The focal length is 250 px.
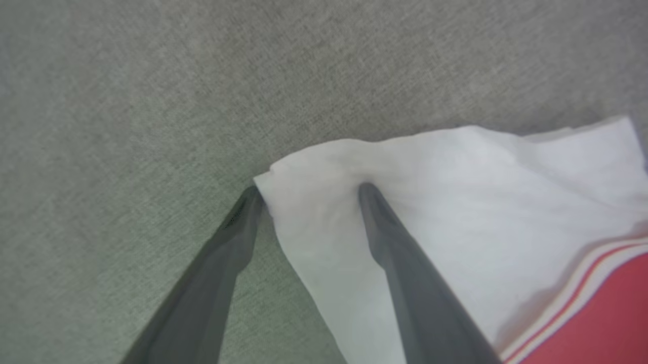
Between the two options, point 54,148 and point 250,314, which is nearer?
point 54,148

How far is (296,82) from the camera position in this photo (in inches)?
3.28

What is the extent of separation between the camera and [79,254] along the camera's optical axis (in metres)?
0.085

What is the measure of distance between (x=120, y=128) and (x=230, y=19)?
0.164 ft

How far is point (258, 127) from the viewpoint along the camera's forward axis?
0.282 ft

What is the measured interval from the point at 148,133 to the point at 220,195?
0.031 meters

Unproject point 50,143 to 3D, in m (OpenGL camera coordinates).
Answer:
(-0.089, 0.010, -0.075)

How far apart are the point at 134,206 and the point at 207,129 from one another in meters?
0.037

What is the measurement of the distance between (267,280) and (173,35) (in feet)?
0.300

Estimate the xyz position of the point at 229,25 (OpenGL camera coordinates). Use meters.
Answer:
(-0.030, 0.047, -0.077)

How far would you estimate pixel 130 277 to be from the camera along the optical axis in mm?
89

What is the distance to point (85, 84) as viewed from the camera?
2.89 inches

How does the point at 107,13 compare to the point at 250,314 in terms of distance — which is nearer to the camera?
the point at 107,13

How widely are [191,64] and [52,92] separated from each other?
0.044 metres

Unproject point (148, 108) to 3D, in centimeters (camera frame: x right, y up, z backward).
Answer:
(-5.7, 2.1, -7.9)

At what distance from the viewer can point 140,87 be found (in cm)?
7.7

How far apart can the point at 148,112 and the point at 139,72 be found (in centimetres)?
1.3

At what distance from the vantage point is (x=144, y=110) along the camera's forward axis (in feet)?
0.257

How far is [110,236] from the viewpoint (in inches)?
3.32

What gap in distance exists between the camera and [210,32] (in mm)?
77

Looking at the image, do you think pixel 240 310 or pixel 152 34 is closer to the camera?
pixel 152 34
